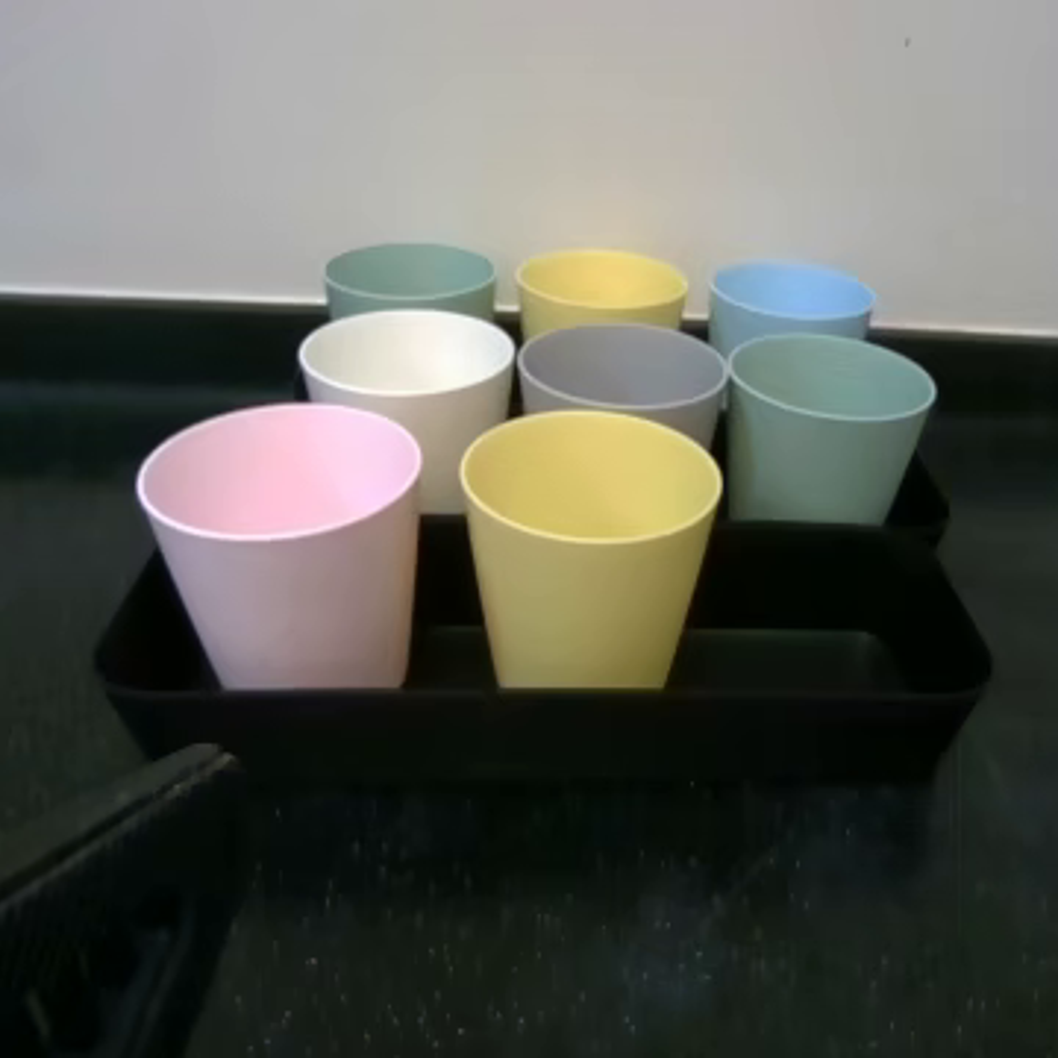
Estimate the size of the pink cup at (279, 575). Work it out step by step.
True span ≈ 8.4 cm
Edges: (279, 407), (279, 686)
Apparent span = 686 − 407 = 279 px
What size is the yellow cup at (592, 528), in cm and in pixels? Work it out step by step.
True span ≈ 8.5 cm
Edges: (592, 412), (592, 686)
Apparent span = 686 − 412 = 274 px
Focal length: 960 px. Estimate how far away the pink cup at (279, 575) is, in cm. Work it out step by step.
Distance = focal length × true span ÷ apparent span = 960 × 8.4 ÷ 279 = 28.9 cm
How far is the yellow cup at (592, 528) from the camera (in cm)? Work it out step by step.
Distance = focal length × true span ÷ apparent span = 960 × 8.5 ÷ 274 = 29.8 cm
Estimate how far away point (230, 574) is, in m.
0.239
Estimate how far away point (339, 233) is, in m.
0.463
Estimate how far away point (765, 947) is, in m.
0.252
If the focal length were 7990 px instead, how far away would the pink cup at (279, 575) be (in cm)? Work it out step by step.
Distance = focal length × true span ÷ apparent span = 7990 × 8.4 ÷ 279 = 240.6 cm
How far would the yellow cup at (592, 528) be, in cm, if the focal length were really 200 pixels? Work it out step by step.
Distance = focal length × true span ÷ apparent span = 200 × 8.5 ÷ 274 = 6.2 cm
